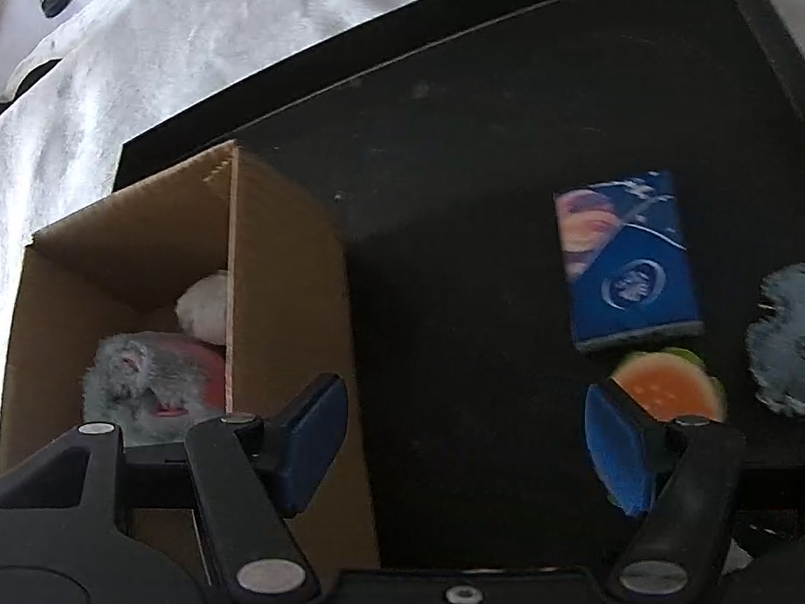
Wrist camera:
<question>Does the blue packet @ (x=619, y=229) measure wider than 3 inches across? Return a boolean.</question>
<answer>False</answer>
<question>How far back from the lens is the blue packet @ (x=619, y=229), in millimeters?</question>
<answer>252 millimeters</answer>
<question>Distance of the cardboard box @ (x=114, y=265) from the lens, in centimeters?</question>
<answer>30.0 centimeters</answer>
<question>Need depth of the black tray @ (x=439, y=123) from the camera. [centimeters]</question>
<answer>33.4 centimeters</answer>
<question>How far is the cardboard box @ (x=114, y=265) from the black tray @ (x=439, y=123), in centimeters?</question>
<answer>18.5 centimeters</answer>
